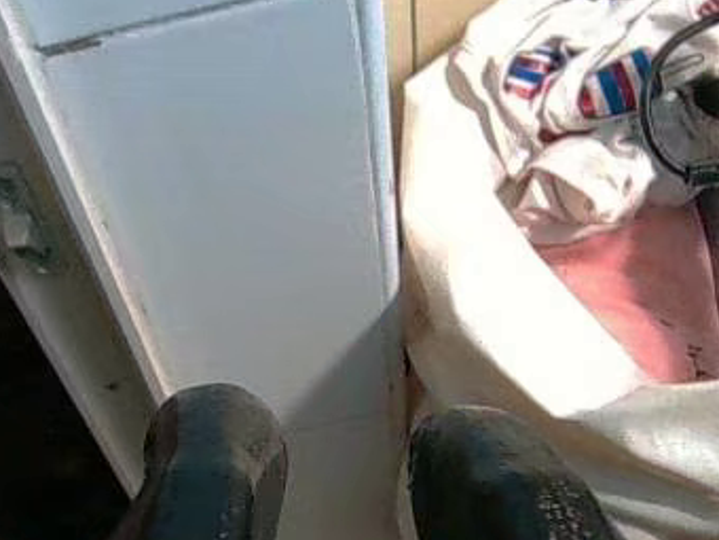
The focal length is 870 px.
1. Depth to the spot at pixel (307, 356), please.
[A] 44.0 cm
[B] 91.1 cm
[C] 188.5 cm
A
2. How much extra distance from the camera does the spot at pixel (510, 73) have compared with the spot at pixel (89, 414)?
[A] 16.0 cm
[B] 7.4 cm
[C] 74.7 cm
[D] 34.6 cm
B
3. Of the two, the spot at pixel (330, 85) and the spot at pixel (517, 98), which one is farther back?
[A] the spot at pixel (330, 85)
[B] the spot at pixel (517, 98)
B
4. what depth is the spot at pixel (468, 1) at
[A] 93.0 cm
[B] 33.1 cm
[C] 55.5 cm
C
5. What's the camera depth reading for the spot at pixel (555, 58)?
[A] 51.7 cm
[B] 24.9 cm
A
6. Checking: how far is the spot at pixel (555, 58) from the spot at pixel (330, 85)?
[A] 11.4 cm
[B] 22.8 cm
B
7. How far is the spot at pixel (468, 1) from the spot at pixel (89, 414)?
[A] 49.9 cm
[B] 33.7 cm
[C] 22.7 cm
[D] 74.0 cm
B
